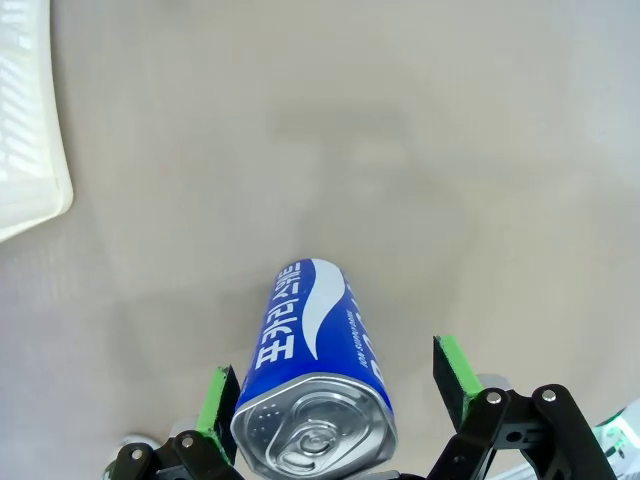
What's the 3D distance the blue can at (x=315, y=331) to point (x=392, y=241)? About 11.3 cm, straight-line.
Estimate how far from the lens point (x=105, y=139) is. 18.1 cm.
At what distance from the camera does point (x=392, y=241) appear? Maybe 21.2 cm.
